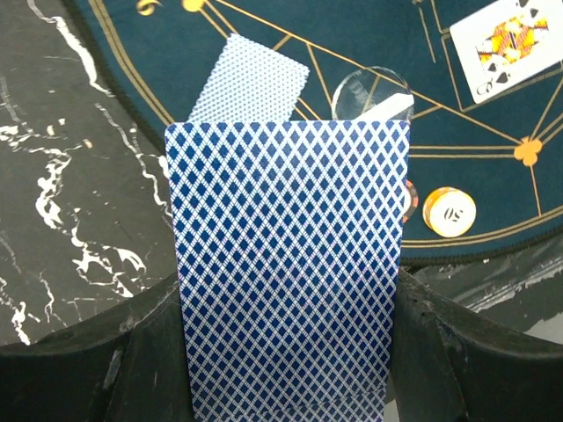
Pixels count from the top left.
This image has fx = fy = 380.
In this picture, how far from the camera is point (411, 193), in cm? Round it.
32 cm

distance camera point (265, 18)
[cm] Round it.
28 cm

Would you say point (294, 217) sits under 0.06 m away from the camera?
no

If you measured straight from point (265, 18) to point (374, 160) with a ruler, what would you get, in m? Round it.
0.22 m

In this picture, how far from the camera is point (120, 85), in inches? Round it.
11 in

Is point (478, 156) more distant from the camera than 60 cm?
no

